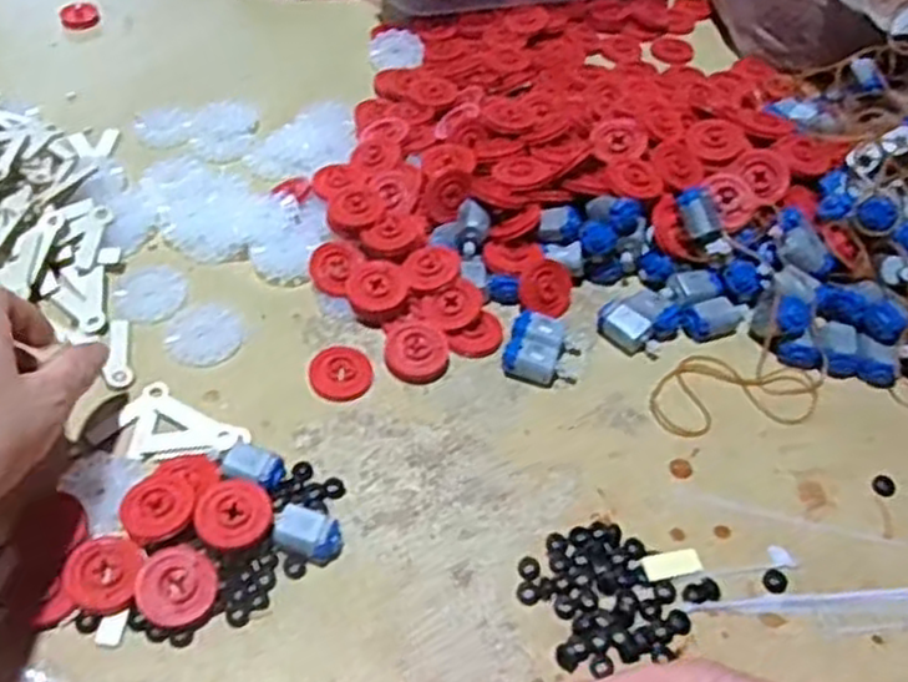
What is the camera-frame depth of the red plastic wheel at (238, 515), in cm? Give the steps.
Opposite edges: (193, 516), (273, 516)
Real span parallel to the image plane ≈ 3.5 cm
Apparent span = 273 - 193 = 80 px
Focal length ≈ 900 px
Distance from the camera = focal length × real span / apparent span = 900 × 3.5 / 80 = 39.4 cm
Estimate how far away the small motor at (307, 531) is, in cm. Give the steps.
Opposite edges: (274, 519), (343, 547)
Real span parallel to the image plane ≈ 3.3 cm
Apparent span = √((343 - 274)² + (547 - 519)²) = 74 px
Distance from the camera = focal length × real span / apparent span = 900 × 3.3 / 74 = 40.1 cm
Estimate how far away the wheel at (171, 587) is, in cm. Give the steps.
Opposite edges: (134, 587), (219, 587)
Real span parallel to the image plane ≈ 3.5 cm
Apparent span = 219 - 134 = 85 px
Distance from the camera = focal length × real span / apparent span = 900 × 3.5 / 85 = 37.1 cm
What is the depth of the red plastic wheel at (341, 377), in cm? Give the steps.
Opposite edges: (307, 373), (373, 373)
Real span parallel to the image plane ≈ 3.4 cm
Apparent span = 373 - 307 = 66 px
Distance from the camera = focal length × real span / apparent span = 900 × 3.4 / 66 = 46.4 cm
